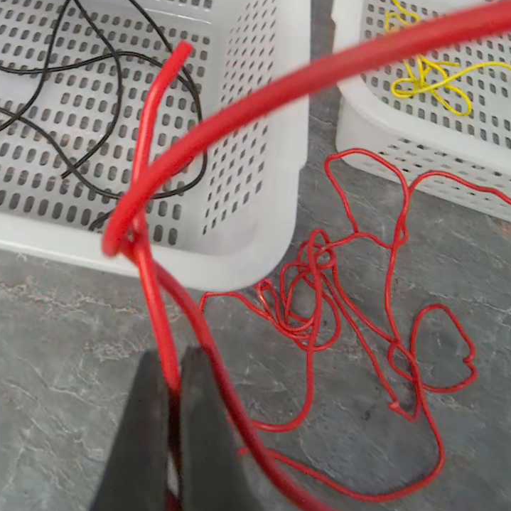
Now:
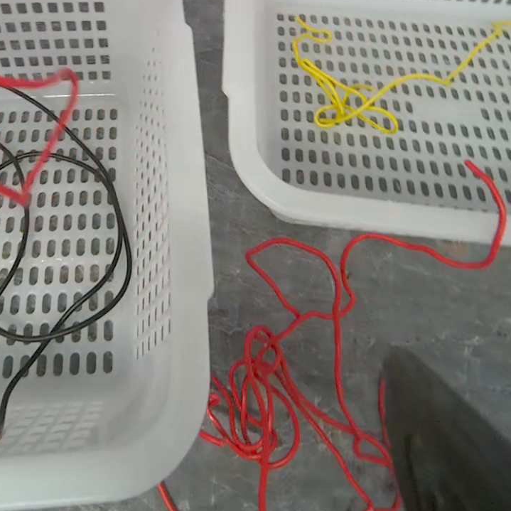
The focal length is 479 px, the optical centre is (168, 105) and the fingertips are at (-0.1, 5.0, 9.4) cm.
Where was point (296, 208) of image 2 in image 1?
[386, 119]
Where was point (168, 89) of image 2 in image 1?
[282, 7]
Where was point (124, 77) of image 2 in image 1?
[223, 9]
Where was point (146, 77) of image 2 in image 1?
[250, 6]
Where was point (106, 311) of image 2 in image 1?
[178, 194]
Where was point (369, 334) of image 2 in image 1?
[410, 279]
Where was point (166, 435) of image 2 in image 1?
[252, 252]
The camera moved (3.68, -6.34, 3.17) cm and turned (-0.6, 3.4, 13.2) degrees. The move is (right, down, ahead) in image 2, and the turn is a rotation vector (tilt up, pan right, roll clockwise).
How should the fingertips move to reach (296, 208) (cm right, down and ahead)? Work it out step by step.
Match in image 1: (386, 119)
Lens distortion: small
Corrected for the turn = (386, 119) rotated by (0.6, -3.4, -13.2) degrees = (350, 68)
Shift in y = 68 - 208 = -140 px
Pixels from centre = 68 - 105 = -37 px
Depth = (focal length · move down - pixels from centre · move ahead) / shift = (479 · (-6.34) - (-37) · 3.17) / (-140) = (-3036.86 - (-117.29)) / (-140) = -2919.57 / (-140) = 20.9 cm
Right of the camera ≈ 5.6 cm
Down from the camera ≈ 4.2 cm
From the fingertips = (right, down, depth) - fingertips = (5.6, 4.2, 20.9) - (-0.1, 5.0, 9.4) = (5.7, -0.8, 11.5) cm
Is that point where the fingertips would close? no
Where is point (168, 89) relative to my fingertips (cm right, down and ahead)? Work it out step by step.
Match in image 1: (282, 7)
Lens distortion: small
Corrected for the turn = (282, 7) rotated by (0.6, -3.4, -13.2) degrees = (227, -17)
Shift in y = -17 - 89 = -106 px
Pixels from centre = -17 - 105 = -122 px
Depth = (focal length · move down - pixels from centre · move ahead) / shift = (479 · (-6.34) - (-122) · 3.17) / (-106) = (-3036.86 - (-386.74)) / (-106) = -2650.12 / (-106) = 25.0 cm
Right of the camera = (x - centre x) · depth / focal length = (168 - 168) · 25.0 / 479 = 0.0 cm
Down from the camera = (y - centre y) · depth / focal length = (89 - 105) · 25.0 / 479 = -0.8 cm
From the fingertips = (right, down, depth) - fingertips = (0.0, -0.8, 25.0) - (-0.1, 5.0, 9.4) = (0.1, -5.8, 15.6) cm
Is that point where the fingertips would close? no
